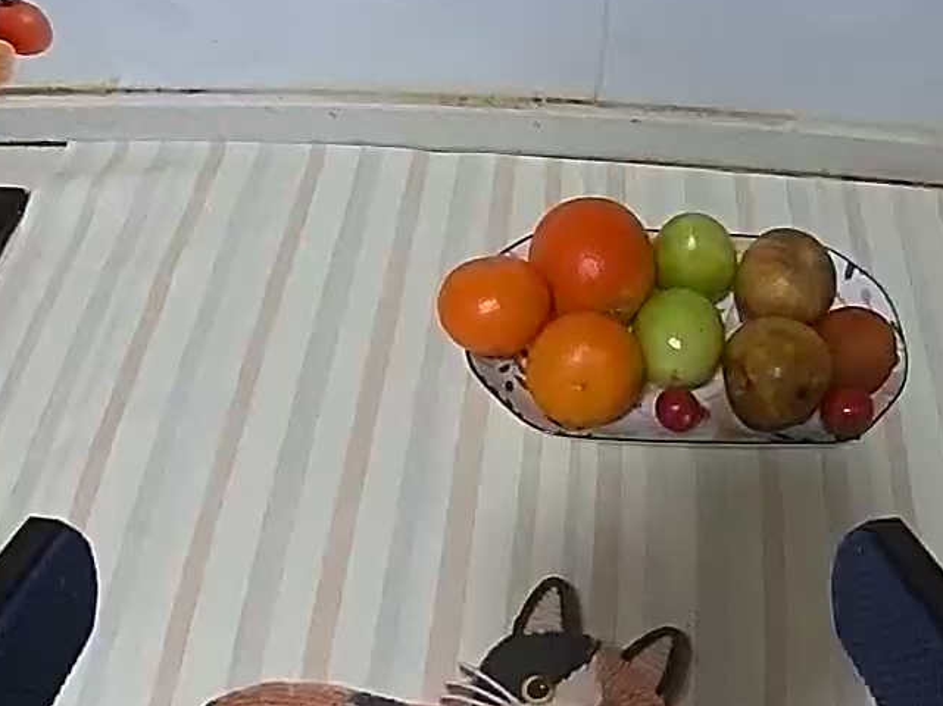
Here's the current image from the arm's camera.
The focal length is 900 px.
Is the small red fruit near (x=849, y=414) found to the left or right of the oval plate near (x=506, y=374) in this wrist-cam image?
right
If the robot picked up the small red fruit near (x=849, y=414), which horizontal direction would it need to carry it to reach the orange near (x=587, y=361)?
left
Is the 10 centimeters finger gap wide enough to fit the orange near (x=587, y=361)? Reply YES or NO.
YES
